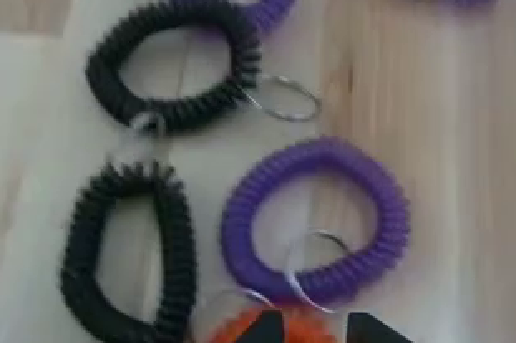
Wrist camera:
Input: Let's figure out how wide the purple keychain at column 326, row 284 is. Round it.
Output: 2 inches
